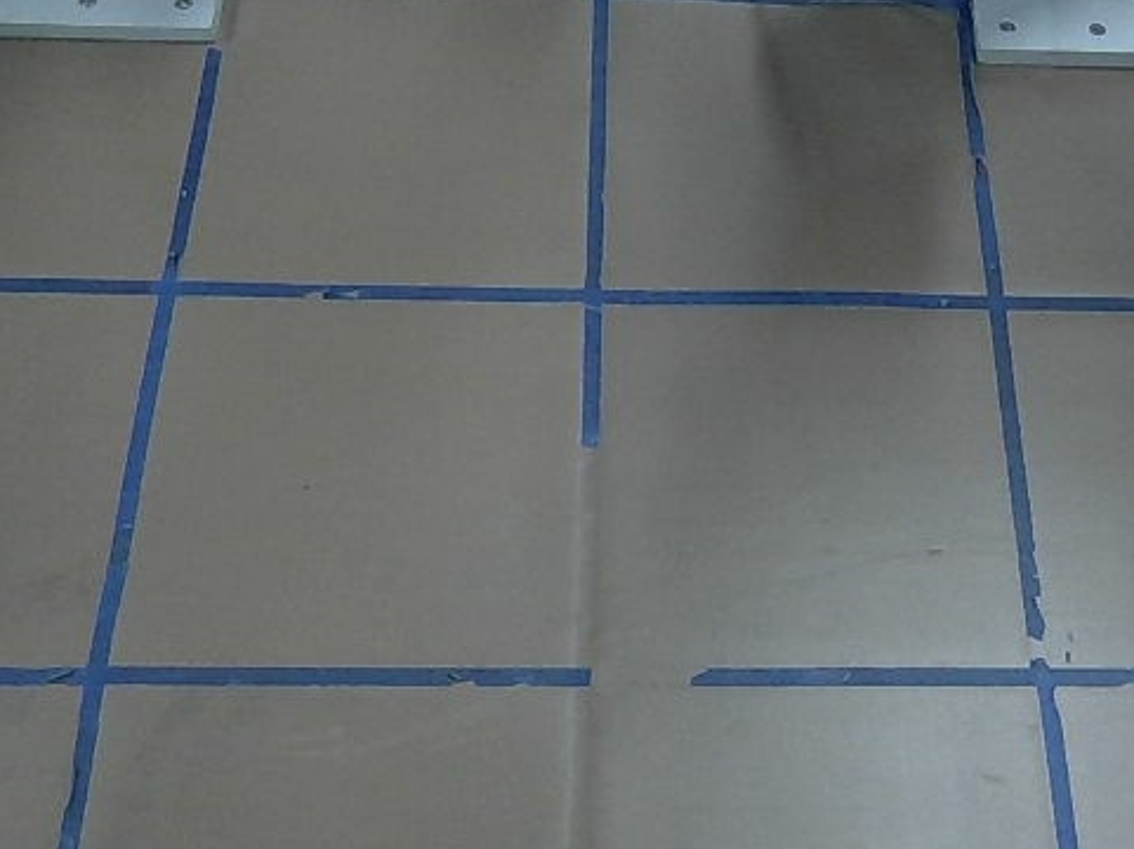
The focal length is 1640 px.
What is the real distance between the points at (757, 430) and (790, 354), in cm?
5.1
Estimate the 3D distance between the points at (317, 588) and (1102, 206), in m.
0.53
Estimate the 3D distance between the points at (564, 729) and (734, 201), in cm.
35.4
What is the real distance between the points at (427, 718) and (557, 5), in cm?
49.5
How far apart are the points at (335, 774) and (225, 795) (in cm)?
5.5
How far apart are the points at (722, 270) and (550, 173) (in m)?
0.13
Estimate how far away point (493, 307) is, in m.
0.96
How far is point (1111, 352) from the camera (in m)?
0.97
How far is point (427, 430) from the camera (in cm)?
91.9
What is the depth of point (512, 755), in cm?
82.8
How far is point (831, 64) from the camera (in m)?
1.07
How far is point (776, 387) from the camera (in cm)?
94.5
